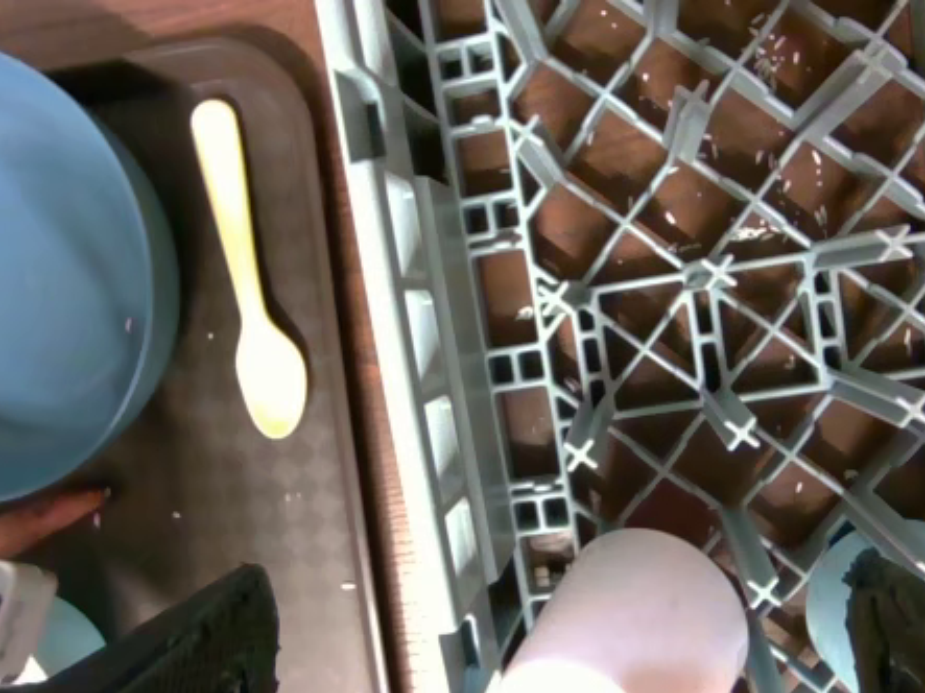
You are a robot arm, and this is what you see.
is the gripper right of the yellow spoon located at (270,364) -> yes
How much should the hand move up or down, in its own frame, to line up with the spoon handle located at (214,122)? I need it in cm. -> The gripper should go 4.7 cm up.
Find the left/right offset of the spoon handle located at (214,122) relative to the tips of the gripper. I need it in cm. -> 15.9 cm left, more or less.
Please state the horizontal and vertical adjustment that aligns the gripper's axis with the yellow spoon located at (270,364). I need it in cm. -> Move 13.5 cm left and 6.0 cm down.
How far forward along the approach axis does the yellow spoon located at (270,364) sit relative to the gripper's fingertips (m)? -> Estimated 0.224 m.
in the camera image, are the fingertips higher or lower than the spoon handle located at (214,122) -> In the camera image, the fingertips appear lower than the spoon handle located at (214,122).
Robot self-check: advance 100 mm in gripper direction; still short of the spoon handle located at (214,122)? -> yes
